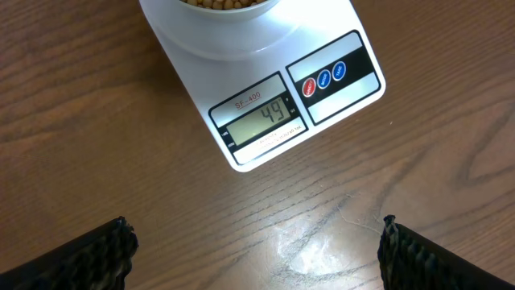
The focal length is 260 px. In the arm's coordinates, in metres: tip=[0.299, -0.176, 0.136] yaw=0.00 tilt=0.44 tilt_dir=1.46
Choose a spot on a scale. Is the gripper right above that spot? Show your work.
Scale: at (279, 72)
Going straight down, the gripper lands at: (250, 179)
Offset right in the picture: about 0.023 m
Offset up in the picture: about 0.091 m
Picture right, in the arm's axes = (cos(yaw), sin(yaw)) = (cos(0.00), sin(0.00)) = (1.000, 0.000)
Picture up, in the arm's axes = (-sin(yaw), cos(yaw)) = (0.000, 1.000)
Move = offset right * picture right + offset up * picture up = 0.023 * (1.000, 0.000) + 0.091 * (0.000, 1.000) = (0.023, 0.091) m
Target = tip + move = (0.299, -0.176) + (0.023, 0.091) = (0.322, -0.085) m
Length of the move = sqrt(0.023^2 + 0.091^2) = 0.094 m
Lined up (within 0.02 m)? 0.094 >= 0.02, so no
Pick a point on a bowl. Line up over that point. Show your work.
Bowl: at (235, 15)
Going straight down, the gripper lands at: (250, 179)
Offset right in the picture: about -0.011 m
Offset up in the picture: about 0.118 m
Picture right, in the arm's axes = (cos(yaw), sin(yaw)) = (cos(0.00), sin(0.00)) = (1.000, 0.000)
Picture up, in the arm's axes = (-sin(yaw), cos(yaw)) = (0.000, 1.000)
Move = offset right * picture right + offset up * picture up = -0.011 * (1.000, 0.000) + 0.118 * (0.000, 1.000) = (-0.011, 0.118) m
Target = tip + move = (0.299, -0.176) + (-0.011, 0.118) = (0.288, -0.058) m
Length of the move = sqrt((-0.011)^2 + 0.118^2) = 0.119 m
Lined up before the move (within 0.02 m)? 0.119 >= 0.02, so no
